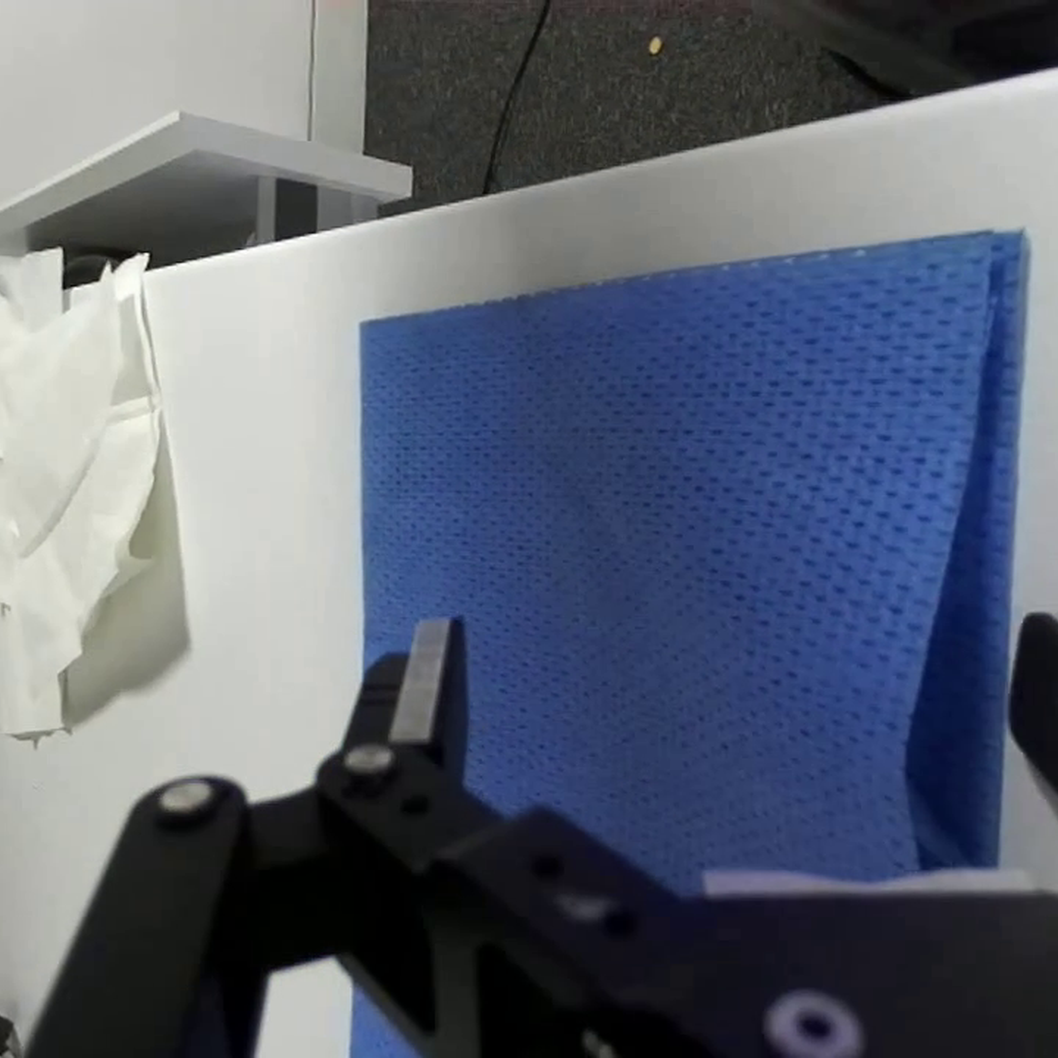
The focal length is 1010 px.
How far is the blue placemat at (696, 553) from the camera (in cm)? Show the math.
True span ~ 12.3 cm
Opposite edges: (690, 270), (704, 868)
Span in pixels = sqrt((704 - 690)**2 + (868 - 270)**2) = 598 px
Distance = focal length * true span / span in pixels = 1010 * 12.3 / 598 = 20.8 cm
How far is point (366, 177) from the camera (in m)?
0.662
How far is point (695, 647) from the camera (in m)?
0.208
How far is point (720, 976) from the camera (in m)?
0.076
